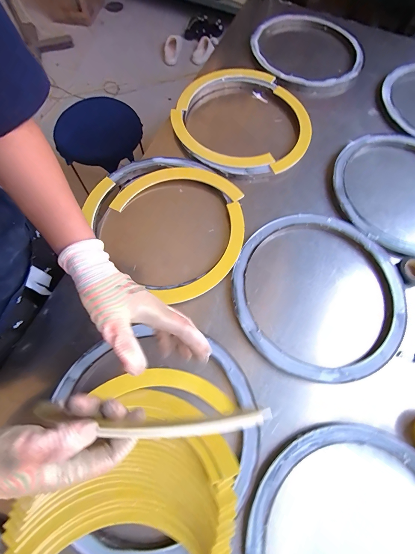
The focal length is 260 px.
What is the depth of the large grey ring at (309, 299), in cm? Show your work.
Endpoints: (232, 299), (406, 299)
True span ≈ 34.1 cm
Span in the image = 406 − 232 = 174 px
Depth = focal length × true span / span in the image = 260 × 34.1 / 174 = 51.0 cm
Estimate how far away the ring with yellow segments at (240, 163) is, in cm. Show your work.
Endpoints: (170, 121), (311, 121)
True span ≈ 35.5 cm
Span in the image = 311 − 170 = 141 px
Depth = focal length × true span / span in the image = 260 × 35.5 / 141 = 65.5 cm
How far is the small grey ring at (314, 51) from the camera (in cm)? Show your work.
Endpoints: (251, 52), (364, 52)
True span ≈ 33.6 cm
Span in the image = 364 − 251 = 113 px
Depth = focal length × true span / span in the image = 260 × 33.6 / 113 = 77.3 cm
